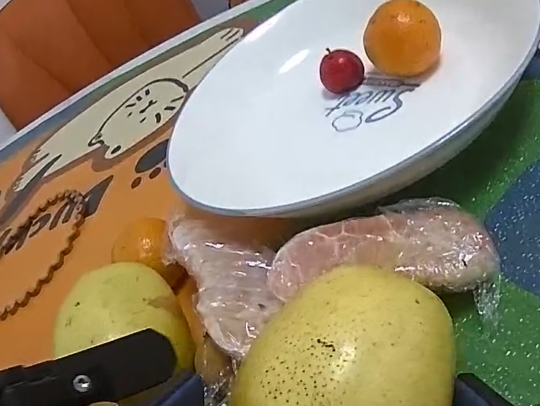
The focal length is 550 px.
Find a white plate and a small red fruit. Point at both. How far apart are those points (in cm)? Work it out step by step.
White plate: at (263, 141), depth ~ 30.1 cm
Small red fruit: at (339, 71), depth ~ 29.2 cm
Offset across the image ~ 5.7 cm
Depth offset = 30.1 - 29.2 = 0.9 cm
Straight-line distance = sqrt(offset across the image**2 + depth offset**2) = sqrt(5.7**2 + 0.9**2) = 5.8 cm
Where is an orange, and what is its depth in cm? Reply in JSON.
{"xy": [401, 38], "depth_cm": 25.8}
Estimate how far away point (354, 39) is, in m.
0.320
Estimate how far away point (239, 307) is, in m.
0.184
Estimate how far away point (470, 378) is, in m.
0.128
